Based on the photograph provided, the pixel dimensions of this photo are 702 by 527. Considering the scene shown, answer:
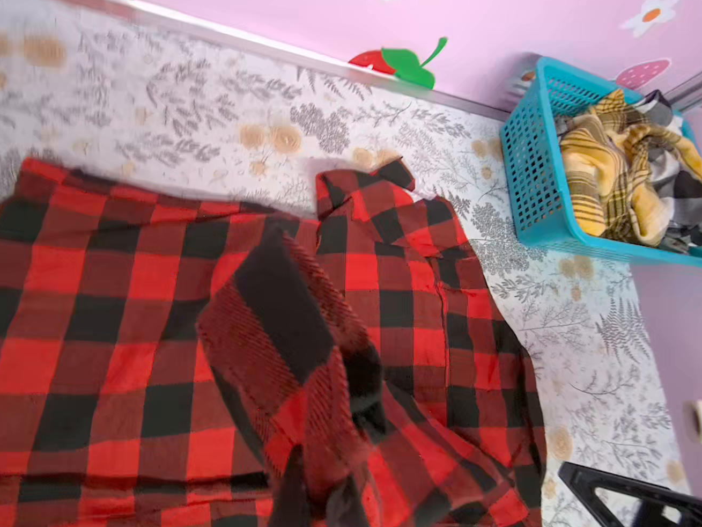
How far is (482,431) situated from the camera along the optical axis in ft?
1.418

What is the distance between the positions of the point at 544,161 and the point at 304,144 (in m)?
0.316

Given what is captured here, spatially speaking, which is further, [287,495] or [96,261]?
[96,261]

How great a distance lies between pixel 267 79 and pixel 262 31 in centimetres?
6.7

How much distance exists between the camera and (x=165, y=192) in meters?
0.359

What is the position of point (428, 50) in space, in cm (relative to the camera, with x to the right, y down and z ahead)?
(10.6, -28.0, 51.3)

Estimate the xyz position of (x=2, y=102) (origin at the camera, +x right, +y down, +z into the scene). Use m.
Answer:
(-0.335, -0.145, 0.313)

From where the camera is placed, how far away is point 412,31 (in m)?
0.481

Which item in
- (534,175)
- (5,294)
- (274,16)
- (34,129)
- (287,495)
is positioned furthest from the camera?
(534,175)

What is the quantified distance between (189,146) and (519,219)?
453 mm

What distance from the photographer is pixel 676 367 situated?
610 mm

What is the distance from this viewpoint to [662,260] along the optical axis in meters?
0.510

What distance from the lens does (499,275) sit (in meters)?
0.521

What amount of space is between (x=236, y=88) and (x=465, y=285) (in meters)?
0.369

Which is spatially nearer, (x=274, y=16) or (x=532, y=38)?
(x=274, y=16)

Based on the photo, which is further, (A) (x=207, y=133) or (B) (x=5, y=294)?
(A) (x=207, y=133)

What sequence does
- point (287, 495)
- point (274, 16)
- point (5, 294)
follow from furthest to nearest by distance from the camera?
point (274, 16) → point (5, 294) → point (287, 495)

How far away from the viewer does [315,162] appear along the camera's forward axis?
0.442 m

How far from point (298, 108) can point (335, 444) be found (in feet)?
1.427

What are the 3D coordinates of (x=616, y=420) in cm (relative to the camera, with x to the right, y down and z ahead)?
(36.7, 20.3, 54.1)

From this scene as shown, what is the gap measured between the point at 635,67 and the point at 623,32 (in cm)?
8.3

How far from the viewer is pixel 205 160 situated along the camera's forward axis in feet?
1.257

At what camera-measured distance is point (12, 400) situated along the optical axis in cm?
26.3
